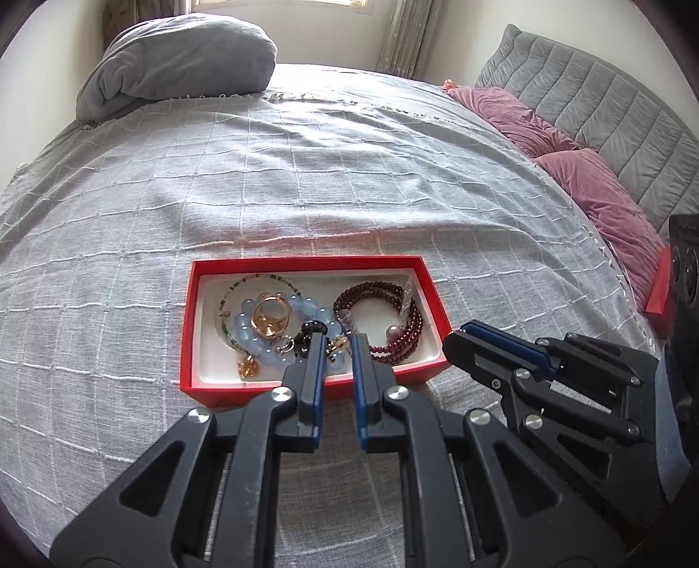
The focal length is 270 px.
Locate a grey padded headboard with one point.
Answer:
(611,113)

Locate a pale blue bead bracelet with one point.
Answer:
(257, 343)

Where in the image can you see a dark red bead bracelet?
(399, 323)

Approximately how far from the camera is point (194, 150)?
359 millimetres

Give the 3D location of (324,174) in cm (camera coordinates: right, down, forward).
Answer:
(-1.9, -14.0, 35.7)

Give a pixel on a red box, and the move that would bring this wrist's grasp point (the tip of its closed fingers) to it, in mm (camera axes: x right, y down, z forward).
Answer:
[301, 264], offset (-26, -43, 62)

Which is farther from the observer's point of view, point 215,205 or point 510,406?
point 215,205

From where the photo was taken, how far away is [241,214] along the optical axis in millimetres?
278

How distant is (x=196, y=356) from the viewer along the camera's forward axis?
0.476 ft

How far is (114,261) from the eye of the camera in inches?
8.49

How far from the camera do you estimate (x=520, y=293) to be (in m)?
0.28

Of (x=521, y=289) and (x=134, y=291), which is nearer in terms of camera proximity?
(x=134, y=291)

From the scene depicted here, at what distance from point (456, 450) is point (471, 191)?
1.493ft

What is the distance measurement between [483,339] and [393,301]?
0.286 feet

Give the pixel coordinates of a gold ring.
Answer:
[270,315]

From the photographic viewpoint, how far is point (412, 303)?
202mm

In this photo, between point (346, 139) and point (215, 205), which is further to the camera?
point (346, 139)

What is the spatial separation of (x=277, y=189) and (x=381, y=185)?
0.477ft

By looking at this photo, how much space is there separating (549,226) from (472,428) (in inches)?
21.40

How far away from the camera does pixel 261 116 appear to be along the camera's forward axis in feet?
1.55

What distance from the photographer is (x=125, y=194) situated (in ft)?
0.90

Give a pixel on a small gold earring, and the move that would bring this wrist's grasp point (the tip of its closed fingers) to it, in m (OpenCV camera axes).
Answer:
(337, 347), offset (0.000, 0.011, 0.037)

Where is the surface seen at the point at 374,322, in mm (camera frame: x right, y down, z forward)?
(26, 34, 190)
